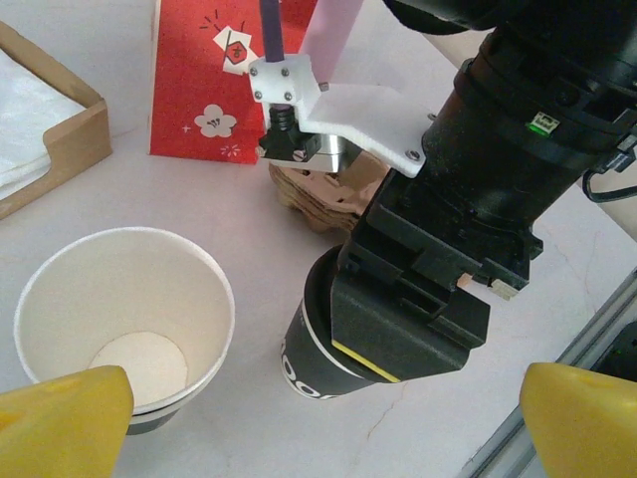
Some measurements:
Q: Compute the lateral displacement of the cup from the center of the fingertips. In millimetres, please.
A: left 129 mm
Q: Along the gripper's axis, how far is the cup ahead of the jaws? In millimetres, please.
A: 136 mm
